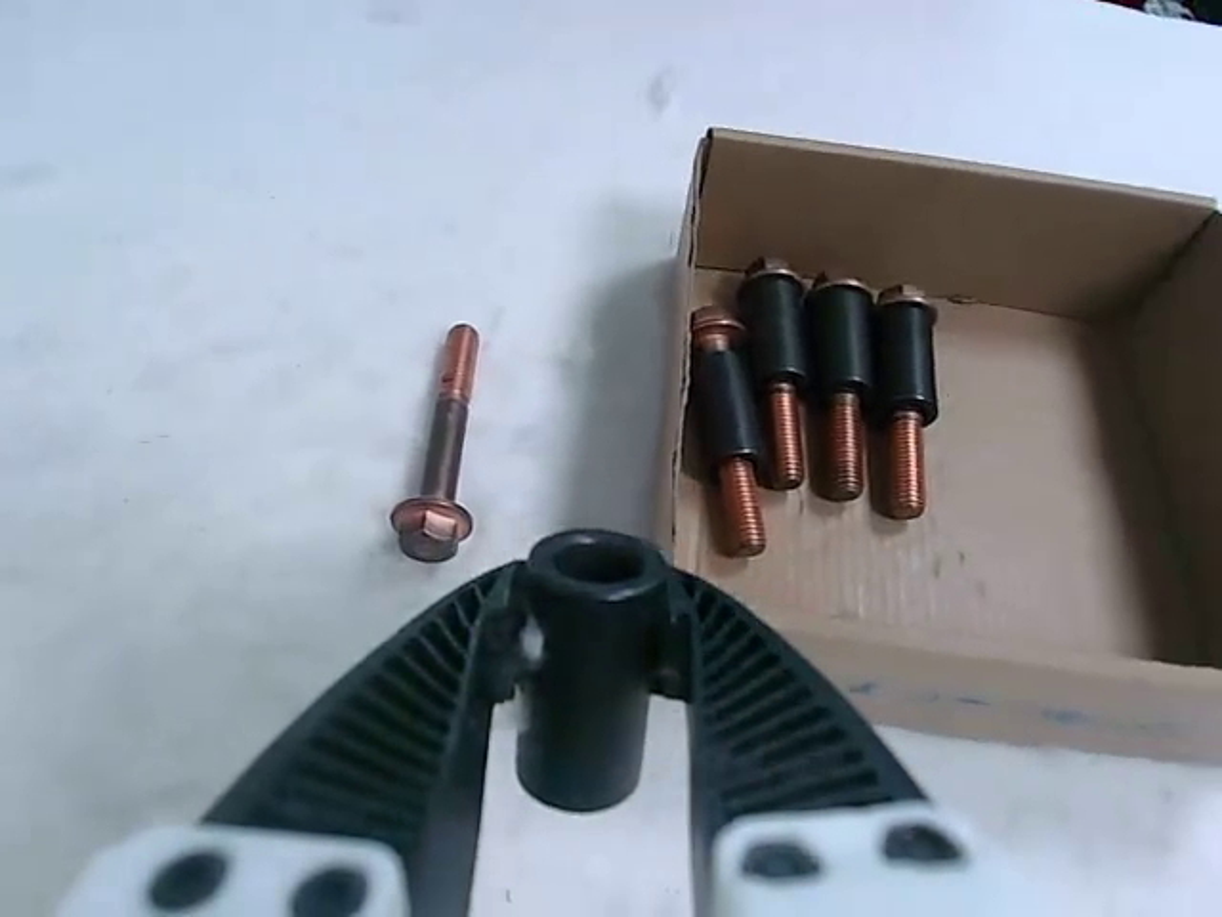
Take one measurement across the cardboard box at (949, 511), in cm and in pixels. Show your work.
Real span ≈ 15.3 cm
Opposite edges: (927, 728), (986, 166)
Span in the image = √((986 - 927)² + (728 - 166)²) = 565 px
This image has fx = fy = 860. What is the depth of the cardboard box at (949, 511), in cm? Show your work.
Depth = focal length × real span / span in the image = 860 × 15.3 / 565 = 23.3 cm
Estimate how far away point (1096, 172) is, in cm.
32.5
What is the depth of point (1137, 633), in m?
0.226
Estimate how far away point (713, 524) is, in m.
0.231
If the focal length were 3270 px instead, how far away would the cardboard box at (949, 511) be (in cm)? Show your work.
Depth = focal length × real span / span in the image = 3270 × 15.3 / 565 = 88.6 cm
